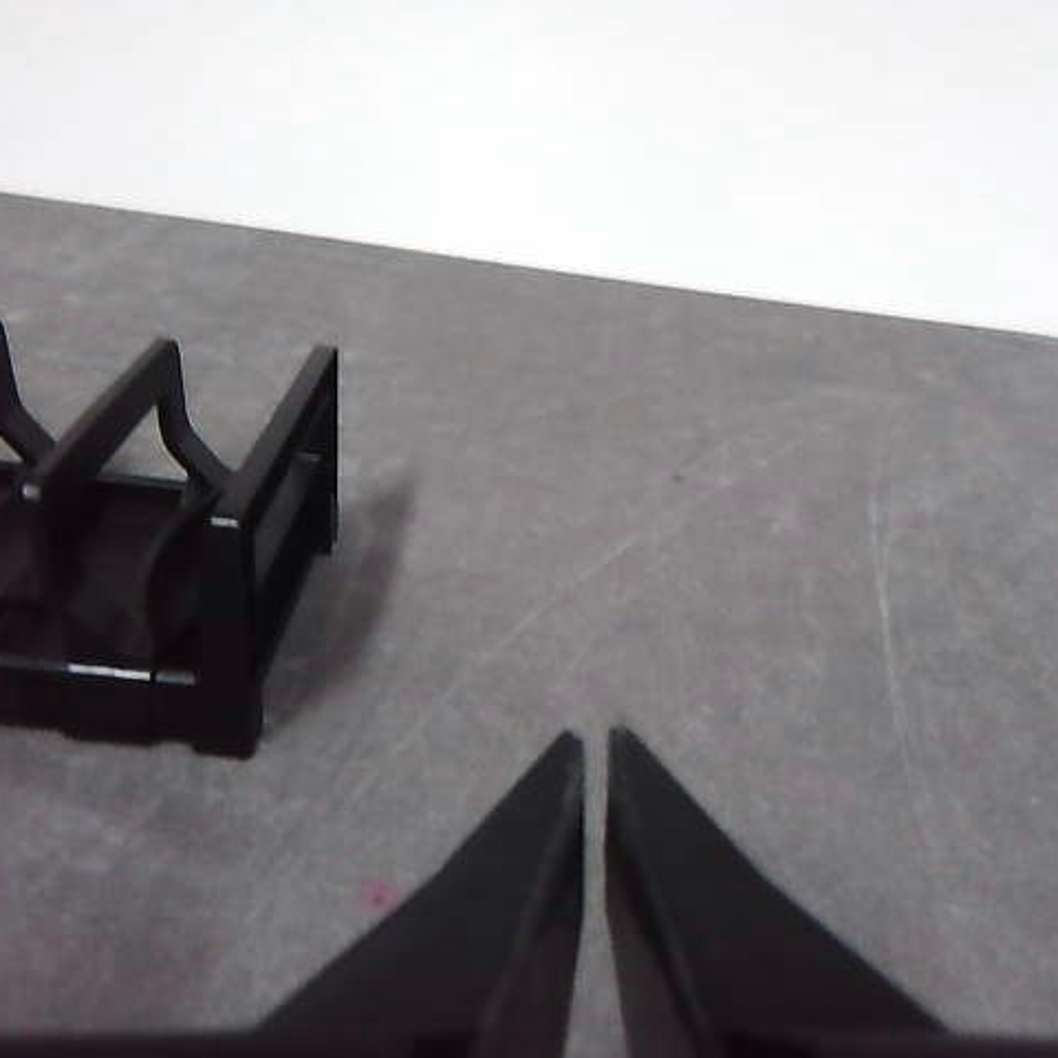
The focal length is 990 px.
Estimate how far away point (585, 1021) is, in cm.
23.2
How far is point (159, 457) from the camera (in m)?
0.415
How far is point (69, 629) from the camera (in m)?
0.267
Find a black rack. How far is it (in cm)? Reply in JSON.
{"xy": [84, 600], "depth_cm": 27.1}
